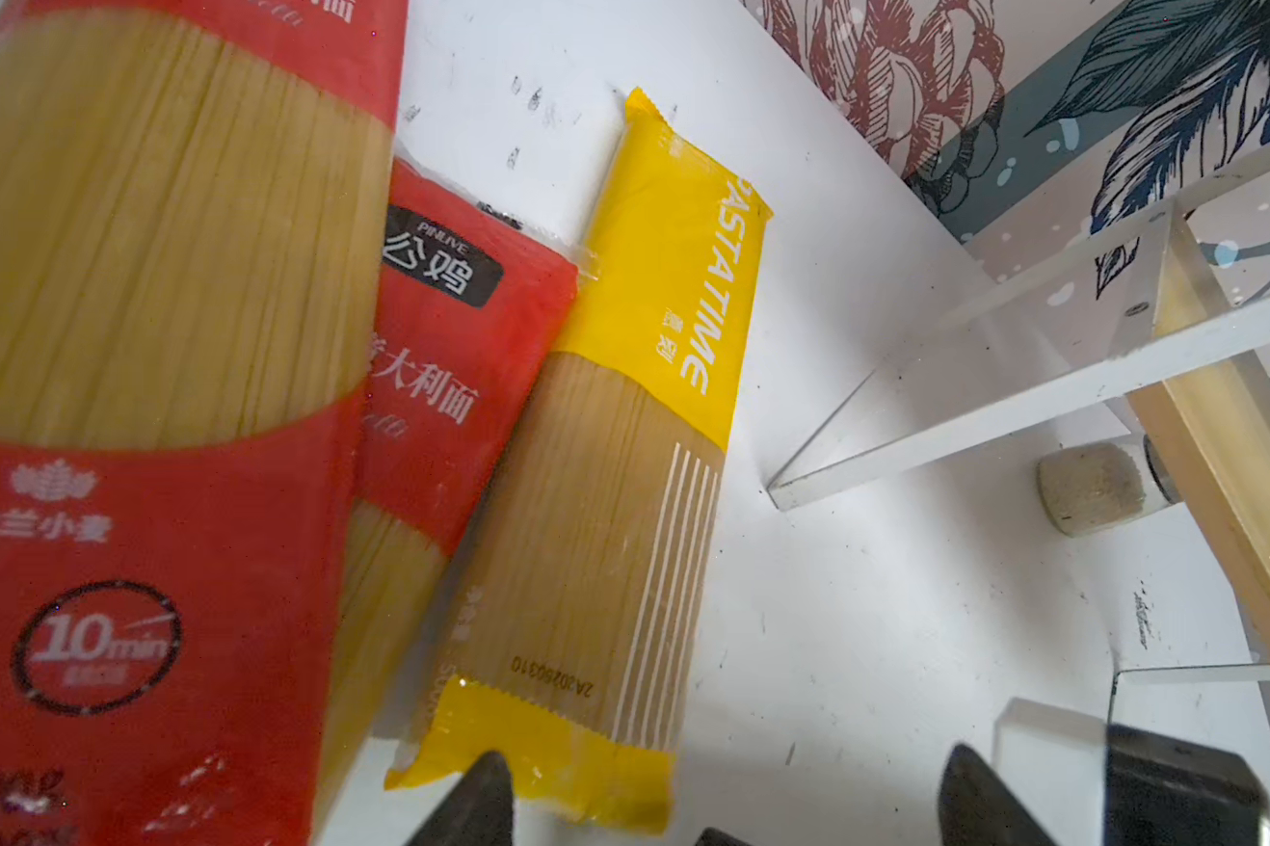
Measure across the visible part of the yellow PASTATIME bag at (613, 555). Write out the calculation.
Physical span ≈ 26.3 cm
Edges: (529, 796), (745, 181)
Span in the image = √((745 - 529)² + (796 - 181)²) = 652 px
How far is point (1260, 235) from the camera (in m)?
0.57
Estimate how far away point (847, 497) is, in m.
0.34
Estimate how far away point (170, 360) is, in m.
0.14
